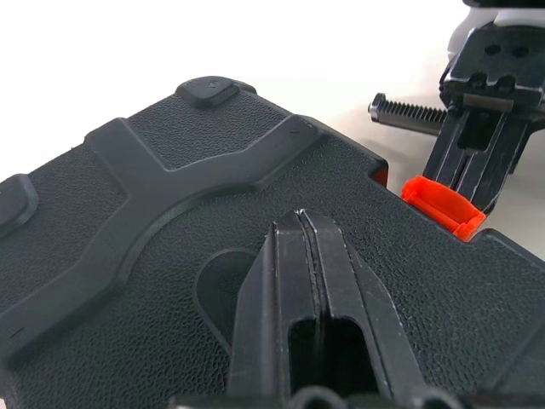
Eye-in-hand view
distance from camera to the case near x=171, y=221? Round it.
11 cm.
how far away is point x=129, y=263 from the camera in this shot
Round it.
10 cm.
ok so point x=255, y=296 and point x=76, y=371, which one is further away from the camera in this shot
Point x=76, y=371.
Tell me the distance from the viewpoint to point x=73, y=213. Round it.
11 cm.
Along the viewing direction, how far away is point x=337, y=286? Round it.
6 cm.
